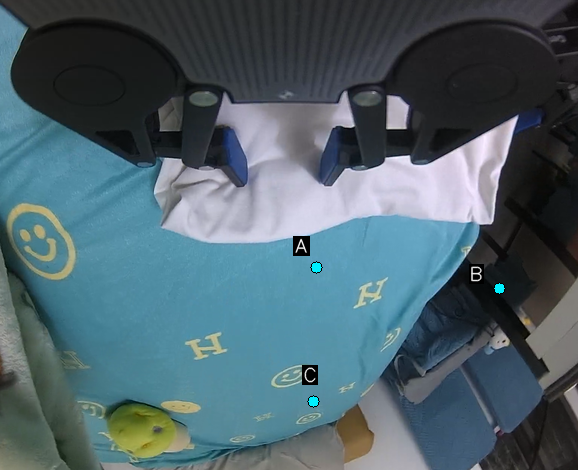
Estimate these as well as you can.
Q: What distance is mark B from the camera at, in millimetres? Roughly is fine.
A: Mark B is at a depth of 923 millimetres.
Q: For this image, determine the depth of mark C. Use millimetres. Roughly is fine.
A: From where the picture was taken, mark C is about 570 millimetres away.
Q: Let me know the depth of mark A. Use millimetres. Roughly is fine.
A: The photo places mark A at a depth of 270 millimetres.
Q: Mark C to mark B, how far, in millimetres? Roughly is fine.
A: The real-world distance between mark C and mark B is approximately 918 millimetres.
